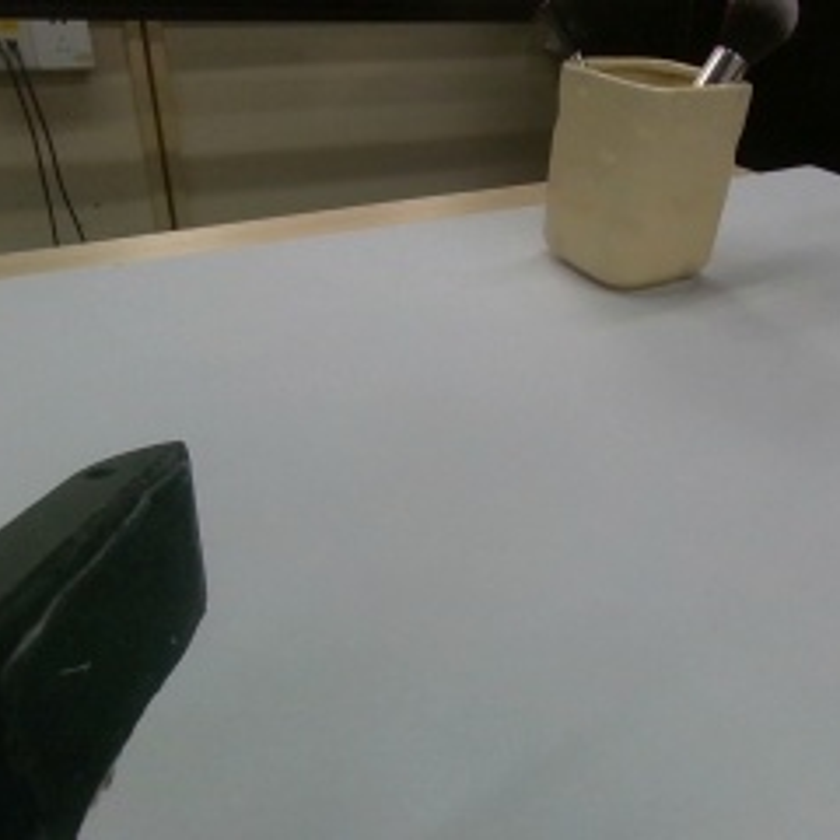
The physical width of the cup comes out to 0.098 meters.
